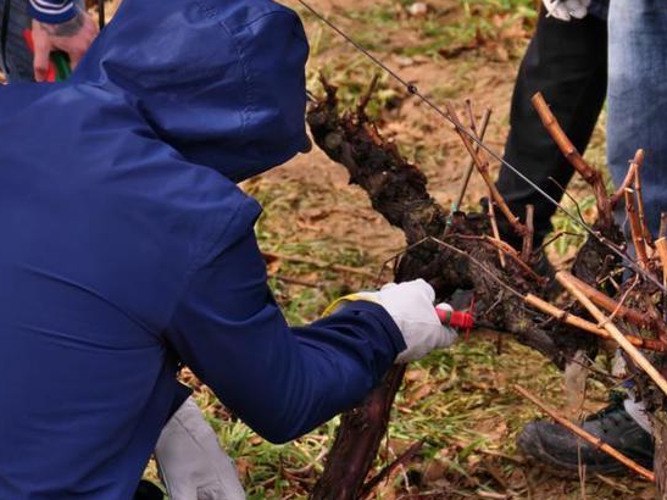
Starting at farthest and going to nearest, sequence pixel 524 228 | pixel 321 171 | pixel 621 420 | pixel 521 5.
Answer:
pixel 521 5 > pixel 321 171 > pixel 621 420 > pixel 524 228

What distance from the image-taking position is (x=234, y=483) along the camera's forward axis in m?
2.66

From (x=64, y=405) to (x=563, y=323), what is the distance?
42.5 inches

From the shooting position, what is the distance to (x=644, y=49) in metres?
3.14

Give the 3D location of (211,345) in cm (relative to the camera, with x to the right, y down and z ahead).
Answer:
(-18, 14, 215)

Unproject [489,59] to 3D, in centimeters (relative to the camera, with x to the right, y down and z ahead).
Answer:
(70, -85, 630)

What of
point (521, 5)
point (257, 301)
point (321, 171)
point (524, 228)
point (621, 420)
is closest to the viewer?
point (257, 301)

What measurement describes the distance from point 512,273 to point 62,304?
3.39 feet

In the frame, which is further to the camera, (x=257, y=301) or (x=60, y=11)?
(x=60, y=11)

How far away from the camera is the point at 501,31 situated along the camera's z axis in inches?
254

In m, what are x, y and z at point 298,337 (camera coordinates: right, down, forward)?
(-0.06, 0.15, 2.43)

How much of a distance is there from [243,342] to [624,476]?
1.70 metres

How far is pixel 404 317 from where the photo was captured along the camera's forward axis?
2.61 m

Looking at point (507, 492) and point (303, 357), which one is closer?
point (303, 357)

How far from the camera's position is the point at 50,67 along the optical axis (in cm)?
390

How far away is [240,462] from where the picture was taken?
3637mm

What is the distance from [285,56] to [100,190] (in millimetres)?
387

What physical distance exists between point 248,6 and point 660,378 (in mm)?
863

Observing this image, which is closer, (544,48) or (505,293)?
(505,293)

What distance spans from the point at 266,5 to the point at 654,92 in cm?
122

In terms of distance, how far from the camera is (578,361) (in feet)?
9.16

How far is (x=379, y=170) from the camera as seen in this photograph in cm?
309

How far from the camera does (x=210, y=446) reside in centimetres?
264
